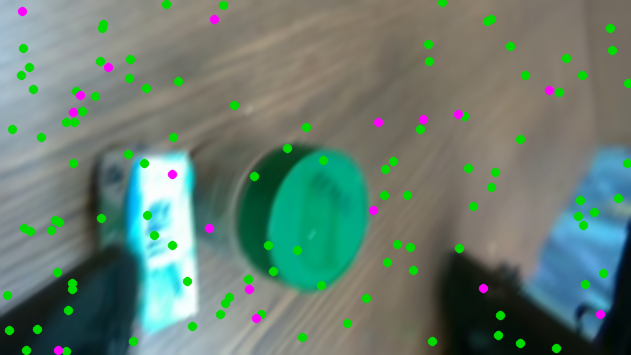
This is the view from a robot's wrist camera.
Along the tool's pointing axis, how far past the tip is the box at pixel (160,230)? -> 7.4cm.
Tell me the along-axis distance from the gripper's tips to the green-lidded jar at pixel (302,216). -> 8.4cm.
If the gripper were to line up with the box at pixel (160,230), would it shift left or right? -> Left.
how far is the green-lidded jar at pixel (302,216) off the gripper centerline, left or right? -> 0.8cm to the right.
